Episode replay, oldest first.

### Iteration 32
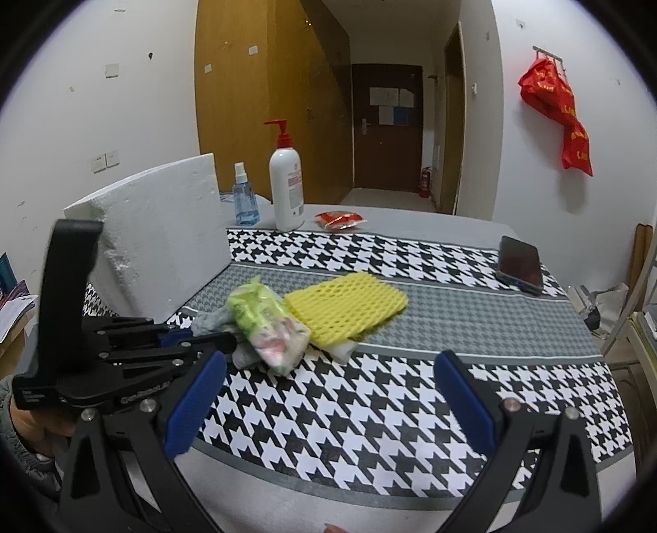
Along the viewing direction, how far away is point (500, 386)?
roughly 160 millimeters

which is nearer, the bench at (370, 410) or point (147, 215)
the bench at (370, 410)

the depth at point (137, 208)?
roughly 185 millimeters


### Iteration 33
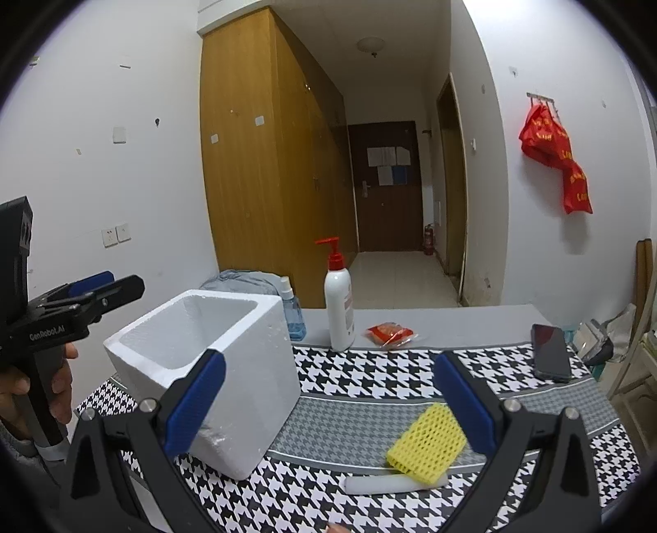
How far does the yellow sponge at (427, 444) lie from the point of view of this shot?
roughly 218 millimeters

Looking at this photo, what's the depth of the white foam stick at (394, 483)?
roughly 186 millimeters

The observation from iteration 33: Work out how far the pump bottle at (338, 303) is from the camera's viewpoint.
roughly 412 millimeters

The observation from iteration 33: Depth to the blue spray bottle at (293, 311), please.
roughly 485 millimeters

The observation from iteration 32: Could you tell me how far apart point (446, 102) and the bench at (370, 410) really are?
roughly 2899 millimeters

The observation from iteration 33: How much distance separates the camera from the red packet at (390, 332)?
roughly 442 millimeters

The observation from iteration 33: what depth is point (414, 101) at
roughly 2957 millimeters

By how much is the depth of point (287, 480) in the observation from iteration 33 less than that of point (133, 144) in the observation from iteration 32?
697 millimeters

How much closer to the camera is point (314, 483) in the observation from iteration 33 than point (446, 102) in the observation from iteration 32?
1728 millimeters

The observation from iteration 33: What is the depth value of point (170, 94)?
roughly 1028 millimeters

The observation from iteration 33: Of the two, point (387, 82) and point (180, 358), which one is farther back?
point (387, 82)

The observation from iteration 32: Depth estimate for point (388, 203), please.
roughly 3102 millimeters

